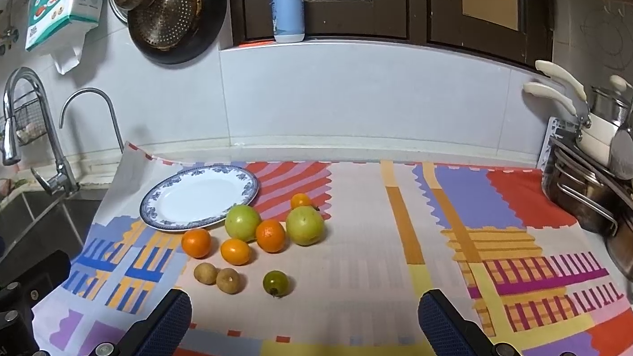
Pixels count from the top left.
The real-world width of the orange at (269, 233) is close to 3.6cm.
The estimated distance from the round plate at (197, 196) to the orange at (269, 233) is 20.9cm.
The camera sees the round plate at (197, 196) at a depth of 47.1cm.
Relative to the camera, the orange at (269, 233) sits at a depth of 33.5cm.
